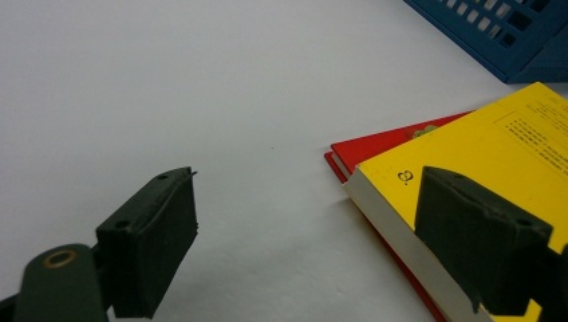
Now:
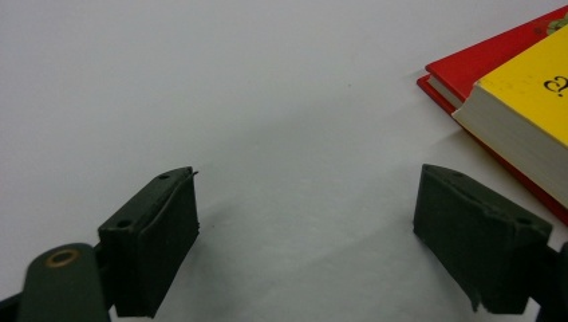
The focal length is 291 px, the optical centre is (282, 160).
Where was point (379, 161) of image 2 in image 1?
[284, 214]
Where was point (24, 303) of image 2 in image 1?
on the gripper
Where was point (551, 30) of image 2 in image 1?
[415, 136]
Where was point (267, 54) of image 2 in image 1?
[208, 109]
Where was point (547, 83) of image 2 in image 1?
[399, 174]
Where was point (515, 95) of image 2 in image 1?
[379, 179]
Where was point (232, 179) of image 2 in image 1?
hidden
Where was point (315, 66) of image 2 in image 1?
[247, 127]
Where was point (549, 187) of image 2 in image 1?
[396, 247]
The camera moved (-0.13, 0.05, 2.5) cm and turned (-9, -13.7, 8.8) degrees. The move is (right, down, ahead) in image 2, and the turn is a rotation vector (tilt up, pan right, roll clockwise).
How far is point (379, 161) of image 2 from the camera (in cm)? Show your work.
In image 1: (284, 214)
Lens distortion: small
Without the rotation = (284, 214) rotated by (9, 13.7, -8.8) degrees = (359, 162)
Shift in x = 359 − 379 = -20 px
Pixels from centre = 359 − 282 = 77 px
Depth = (focal length × move right − pixels from centre × move ahead) ÷ shift = (291 × (-0.13) − 77 × 2.5) ÷ (-20) = (-37.83 − 192.5) ÷ (-20) = -230.33 ÷ (-20) = 11.5 cm
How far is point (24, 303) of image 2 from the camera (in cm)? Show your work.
In image 1: it moves with the camera, so can't triangulate
Depth by eye ≈ 4.7 cm
